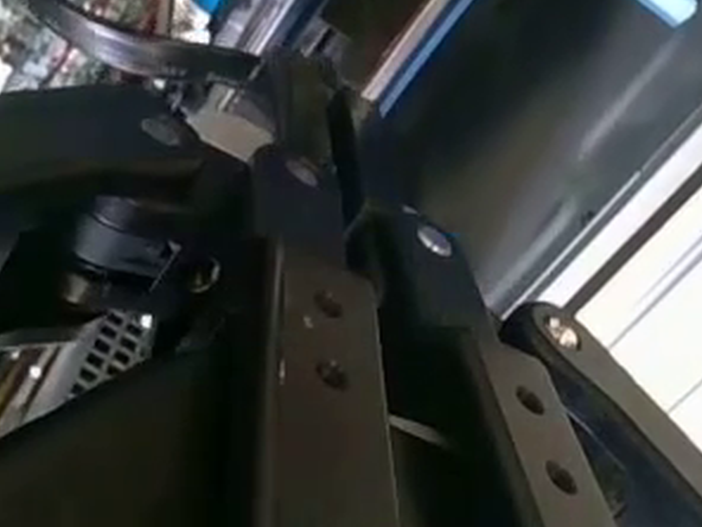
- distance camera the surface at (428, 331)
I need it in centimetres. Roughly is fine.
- About 11 cm from the camera.
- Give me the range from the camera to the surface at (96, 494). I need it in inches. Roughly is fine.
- I'd say 3 in.
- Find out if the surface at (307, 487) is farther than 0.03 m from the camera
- Yes
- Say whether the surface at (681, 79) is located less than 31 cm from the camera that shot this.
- Yes
